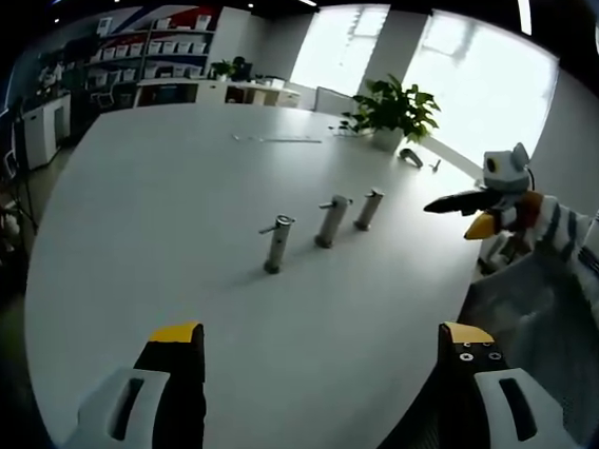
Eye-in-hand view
| viewer distance to the spot at pixel (143, 264) (inches) | 7.2 |
| depth offset the spot at pixel (321, 71) relative to the spot at pixel (288, 220) (inches) | 119.6 |
| 3D dist the spot at pixel (381, 65) to the spot at pixel (288, 220) (inches) | 126.6 |
| measured depth of the spot at pixel (355, 296) (inches) | 8.9 |
| sensor-to-spot at pixel (269, 202) distance (inches) | 12.9 |
| lens-to-spot at pixel (381, 65) distance (inches) | 91.7 |
| lens-to-spot at pixel (333, 336) distance (inches) | 7.1 |
